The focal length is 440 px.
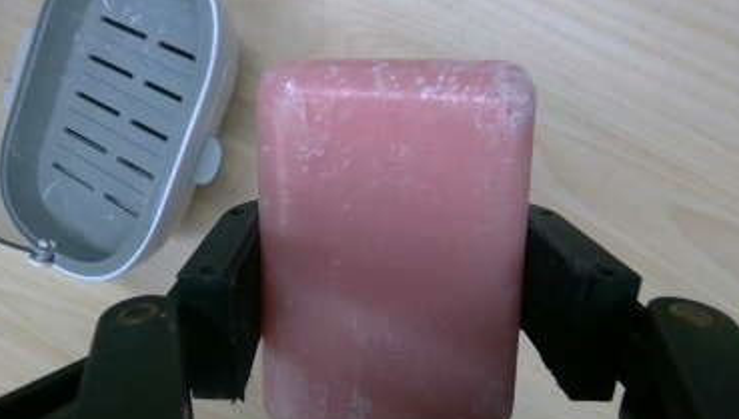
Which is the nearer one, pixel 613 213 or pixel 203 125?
pixel 203 125

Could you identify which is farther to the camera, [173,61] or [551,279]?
[173,61]

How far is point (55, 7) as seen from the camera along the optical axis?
16.4 cm

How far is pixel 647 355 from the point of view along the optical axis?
0.217ft

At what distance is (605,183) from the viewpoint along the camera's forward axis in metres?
0.209

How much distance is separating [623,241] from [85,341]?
0.279 metres

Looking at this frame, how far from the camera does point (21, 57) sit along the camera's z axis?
0.540 ft

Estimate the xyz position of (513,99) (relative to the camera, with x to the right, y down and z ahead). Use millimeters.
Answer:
(25, -19, 75)

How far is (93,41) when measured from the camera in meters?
0.173

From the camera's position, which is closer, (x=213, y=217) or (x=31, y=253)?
(x=31, y=253)

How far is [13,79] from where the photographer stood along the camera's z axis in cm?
16.6

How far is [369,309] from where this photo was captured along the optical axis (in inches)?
3.26

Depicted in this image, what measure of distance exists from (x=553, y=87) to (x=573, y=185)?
47 millimetres

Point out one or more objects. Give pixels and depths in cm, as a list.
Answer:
- counter (645,85): 20.2 cm

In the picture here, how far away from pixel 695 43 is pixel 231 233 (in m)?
0.222

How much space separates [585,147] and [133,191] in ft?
0.663

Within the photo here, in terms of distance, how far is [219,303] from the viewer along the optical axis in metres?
0.069

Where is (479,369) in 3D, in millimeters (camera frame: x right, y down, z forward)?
(21, 31, 85)
